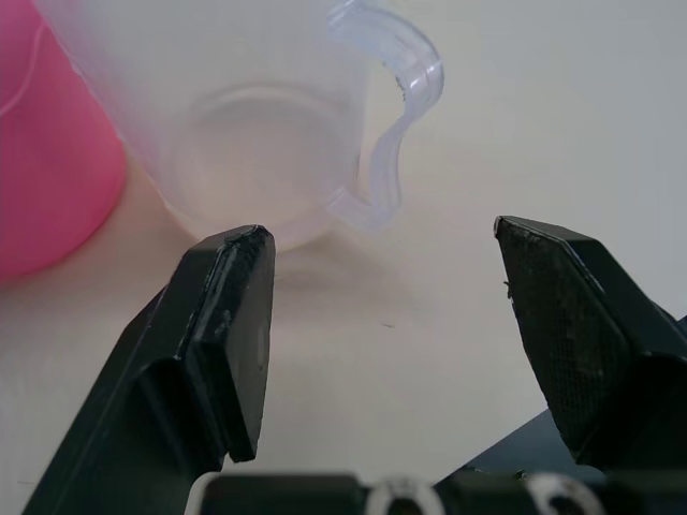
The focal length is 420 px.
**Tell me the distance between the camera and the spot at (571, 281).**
The distance between the lens and the spot at (571, 281) is 6.6cm.

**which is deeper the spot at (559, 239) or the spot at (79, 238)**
Depth comparison of the spot at (559, 239) and the spot at (79, 238): the farther is the spot at (79, 238).

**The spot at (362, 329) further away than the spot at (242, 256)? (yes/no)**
Yes

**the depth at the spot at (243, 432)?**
In camera coordinates, the spot at (243, 432) has a depth of 6.5cm.

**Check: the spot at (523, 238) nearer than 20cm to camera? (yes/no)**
Yes

